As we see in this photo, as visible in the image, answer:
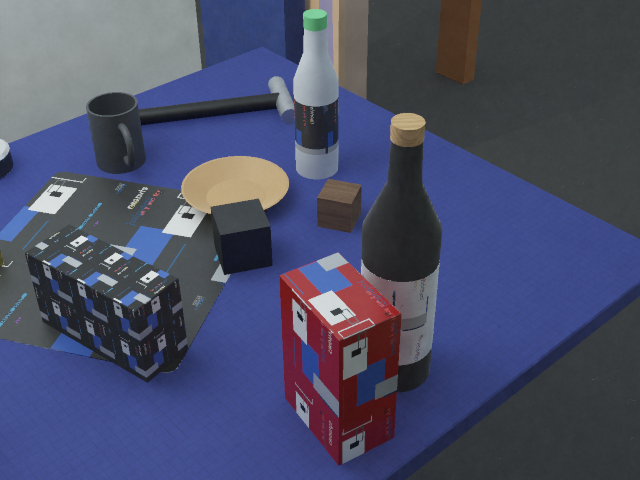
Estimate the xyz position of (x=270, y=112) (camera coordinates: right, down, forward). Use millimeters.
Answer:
(-77, -199, 1420)

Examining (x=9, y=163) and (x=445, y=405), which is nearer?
(x=445, y=405)

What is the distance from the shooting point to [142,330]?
0.919 metres

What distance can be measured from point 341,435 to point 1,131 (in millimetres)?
1004

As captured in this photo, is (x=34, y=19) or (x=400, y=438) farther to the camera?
(x=34, y=19)

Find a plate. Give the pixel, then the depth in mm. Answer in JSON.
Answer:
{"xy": [234, 182], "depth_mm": 1255}

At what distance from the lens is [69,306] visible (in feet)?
3.205

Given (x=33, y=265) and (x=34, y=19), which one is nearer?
(x=33, y=265)

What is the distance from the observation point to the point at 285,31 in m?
2.334

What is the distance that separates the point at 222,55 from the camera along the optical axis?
8.550ft

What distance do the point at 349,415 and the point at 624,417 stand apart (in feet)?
4.167

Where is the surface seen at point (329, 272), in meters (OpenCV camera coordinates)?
(0.009, 0.030, 0.844)

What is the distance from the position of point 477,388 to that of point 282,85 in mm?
667

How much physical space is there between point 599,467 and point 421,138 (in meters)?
1.255

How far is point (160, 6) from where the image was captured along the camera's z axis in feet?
5.538

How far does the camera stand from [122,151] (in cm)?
126.5

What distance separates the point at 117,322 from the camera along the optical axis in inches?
36.65

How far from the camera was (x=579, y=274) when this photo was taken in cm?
109.8
